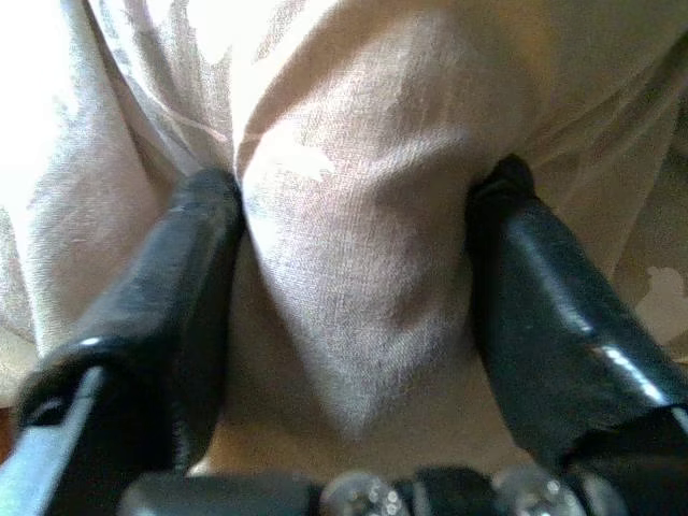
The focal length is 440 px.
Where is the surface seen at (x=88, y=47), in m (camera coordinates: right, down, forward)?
(-0.051, -0.041, 0.086)

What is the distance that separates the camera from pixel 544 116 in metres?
0.077

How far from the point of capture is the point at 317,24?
6.1 cm

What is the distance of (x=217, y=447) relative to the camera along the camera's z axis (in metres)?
0.072

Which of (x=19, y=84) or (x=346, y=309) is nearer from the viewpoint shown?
(x=346, y=309)

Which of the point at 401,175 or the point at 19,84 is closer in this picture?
the point at 401,175

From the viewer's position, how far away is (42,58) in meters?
0.086

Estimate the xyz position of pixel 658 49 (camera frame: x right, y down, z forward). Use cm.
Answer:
(5.8, -3.8, 7.9)

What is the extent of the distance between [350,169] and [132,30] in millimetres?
56

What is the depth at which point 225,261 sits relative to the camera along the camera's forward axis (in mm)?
68

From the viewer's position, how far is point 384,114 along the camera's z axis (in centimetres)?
6.2

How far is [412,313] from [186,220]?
1.49 inches

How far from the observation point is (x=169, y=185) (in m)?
0.094

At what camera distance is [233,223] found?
0.074m

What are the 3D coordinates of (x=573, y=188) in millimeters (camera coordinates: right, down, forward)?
(52, -15, 97)

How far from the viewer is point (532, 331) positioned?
6.2cm

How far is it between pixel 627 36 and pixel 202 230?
7.9 cm

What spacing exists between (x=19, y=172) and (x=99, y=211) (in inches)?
0.65

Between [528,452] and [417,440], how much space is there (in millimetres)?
18

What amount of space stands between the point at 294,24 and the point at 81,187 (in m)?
0.054

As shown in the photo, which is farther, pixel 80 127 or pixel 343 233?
pixel 80 127
